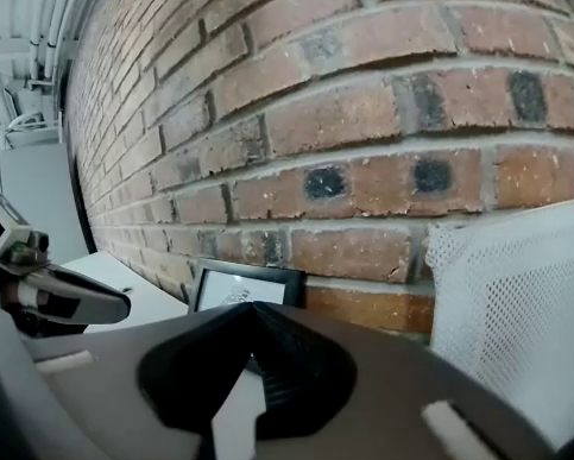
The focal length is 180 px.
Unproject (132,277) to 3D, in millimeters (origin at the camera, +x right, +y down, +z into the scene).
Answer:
(-428, 145, 386)

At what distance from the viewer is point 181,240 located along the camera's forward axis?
270 mm

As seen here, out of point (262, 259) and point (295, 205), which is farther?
point (262, 259)

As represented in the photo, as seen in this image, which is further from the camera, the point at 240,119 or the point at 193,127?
the point at 193,127

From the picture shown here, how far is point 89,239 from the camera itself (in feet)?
2.833

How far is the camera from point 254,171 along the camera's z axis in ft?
0.567

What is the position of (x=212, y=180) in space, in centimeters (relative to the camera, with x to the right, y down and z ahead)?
(-9.1, -6.1, 20.0)

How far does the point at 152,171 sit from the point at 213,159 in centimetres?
16.5

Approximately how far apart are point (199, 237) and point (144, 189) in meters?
0.182

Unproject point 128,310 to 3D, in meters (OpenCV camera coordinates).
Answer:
(-0.152, 0.085, 0.129)

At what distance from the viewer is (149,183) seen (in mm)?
267

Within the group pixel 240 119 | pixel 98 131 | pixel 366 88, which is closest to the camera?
pixel 366 88

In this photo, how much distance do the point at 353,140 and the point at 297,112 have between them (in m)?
0.053

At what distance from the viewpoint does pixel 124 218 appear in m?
0.383

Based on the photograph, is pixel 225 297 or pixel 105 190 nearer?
pixel 225 297

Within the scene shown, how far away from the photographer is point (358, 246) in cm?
15.6

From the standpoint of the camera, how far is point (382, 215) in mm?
140

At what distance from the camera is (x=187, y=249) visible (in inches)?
10.57

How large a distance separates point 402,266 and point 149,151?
392 millimetres

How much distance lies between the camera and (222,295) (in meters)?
0.206

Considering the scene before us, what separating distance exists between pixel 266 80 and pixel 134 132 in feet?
1.013

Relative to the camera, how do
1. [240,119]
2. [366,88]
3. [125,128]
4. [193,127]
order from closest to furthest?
[366,88] → [240,119] → [193,127] → [125,128]
